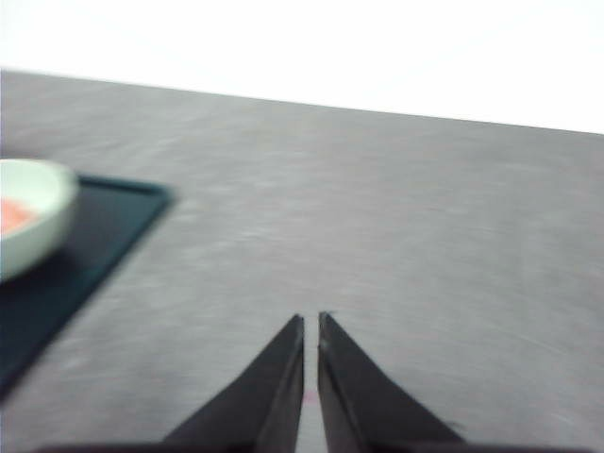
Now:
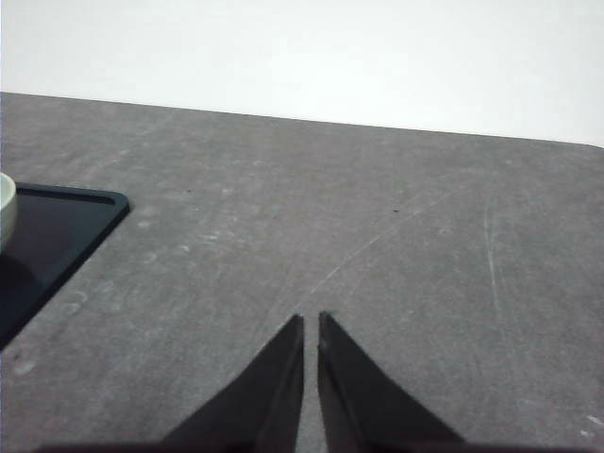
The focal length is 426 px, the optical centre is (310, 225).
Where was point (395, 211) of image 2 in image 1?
[434, 210]
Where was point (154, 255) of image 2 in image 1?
[193, 251]
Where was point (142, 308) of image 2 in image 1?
[181, 304]
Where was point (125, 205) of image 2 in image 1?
[164, 198]
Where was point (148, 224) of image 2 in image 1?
[190, 218]
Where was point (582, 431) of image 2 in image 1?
out of view
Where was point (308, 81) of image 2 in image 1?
[350, 67]
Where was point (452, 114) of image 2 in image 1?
[501, 103]
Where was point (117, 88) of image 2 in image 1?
[162, 73]
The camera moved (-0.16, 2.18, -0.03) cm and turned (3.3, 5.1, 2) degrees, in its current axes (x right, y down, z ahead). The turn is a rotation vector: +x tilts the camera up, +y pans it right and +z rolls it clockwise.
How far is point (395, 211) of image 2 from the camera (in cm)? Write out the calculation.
Match in image 1: (434, 210)
Lens distortion: small
With the camera's turn undone = (434, 210) rotated by (-3.3, -5.1, -2) degrees = (394, 231)
Shift in y = 231 − 211 = 20 px
Pixels from centre = 231 − 225 = 6 px
Depth = (focal length × move down − pixels from centre × move ahead) / shift = (426 × 2.18 − 6 × (-0.03)) / 20 = (928.68 − (-0.18)) / 20 = 928.86 / 20 = 46.4 cm
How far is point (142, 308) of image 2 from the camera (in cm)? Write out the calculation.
Match in image 1: (181, 304)
Lens distortion: small
With the camera's turn undone = (181, 304) rotated by (-3.3, -5.1, -2) degrees = (140, 338)
Shift in y = 338 − 308 = 30 px
Pixels from centre = 338 − 225 = 113 px
Depth = (focal length × move down − pixels from centre × move ahead) / shift = (426 × 2.18 − 113 × (-0.03)) / 30 = (928.68 − (-3.39)) / 30 = 932.07 / 30 = 31.1 cm
